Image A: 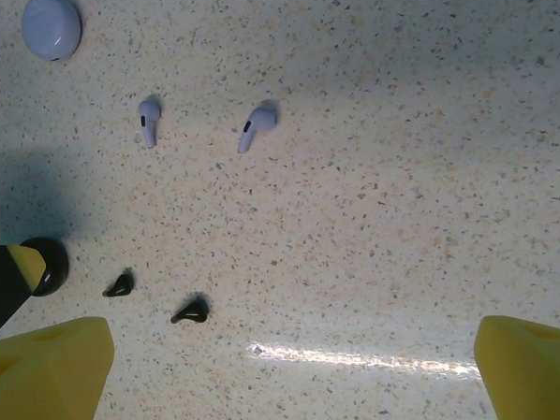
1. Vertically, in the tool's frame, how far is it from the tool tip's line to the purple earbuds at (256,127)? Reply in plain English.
Relative to where the jaws point in the wrist view, the purple earbuds at (256,127) is 0.5in up.
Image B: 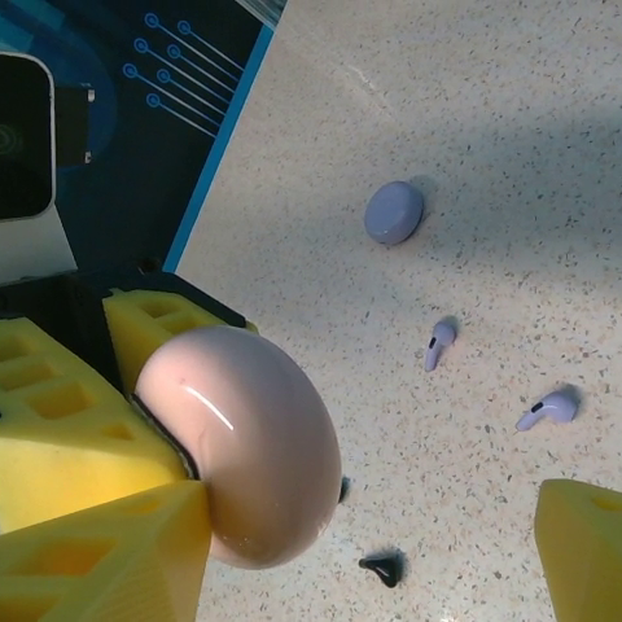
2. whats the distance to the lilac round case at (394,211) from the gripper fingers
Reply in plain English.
Distance from the claw tips to the lilac round case at (394,211) is estimated at 11.8in.
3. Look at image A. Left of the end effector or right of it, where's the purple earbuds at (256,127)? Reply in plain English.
To grasp the purple earbuds at (256,127), the jaws have to slide left.
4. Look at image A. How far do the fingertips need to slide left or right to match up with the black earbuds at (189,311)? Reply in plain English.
With respect to the gripper tips, the lateral displacement of the black earbuds at (189,311) is 2.7in left.
